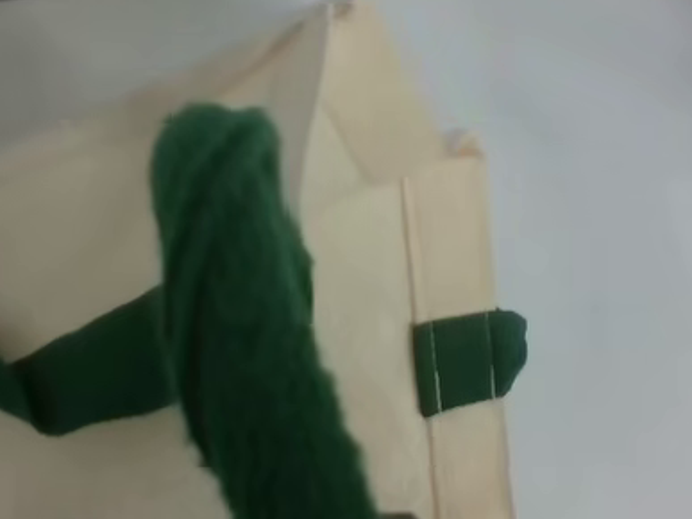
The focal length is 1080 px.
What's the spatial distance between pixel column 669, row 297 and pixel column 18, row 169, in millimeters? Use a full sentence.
In the real scene, pixel column 669, row 297 and pixel column 18, row 169 are separated by 304 millimeters, point to point.
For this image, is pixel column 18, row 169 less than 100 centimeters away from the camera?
Yes
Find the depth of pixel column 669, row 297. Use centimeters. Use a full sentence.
Measured from the camera, pixel column 669, row 297 is 52.2 centimeters away.
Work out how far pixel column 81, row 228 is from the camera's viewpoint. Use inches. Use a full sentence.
Measured from the camera, pixel column 81, row 228 is 17.9 inches away.
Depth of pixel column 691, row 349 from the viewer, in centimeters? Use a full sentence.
Pixel column 691, row 349 lies at roughly 51.7 centimeters from the camera.
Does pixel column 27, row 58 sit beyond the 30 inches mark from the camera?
No
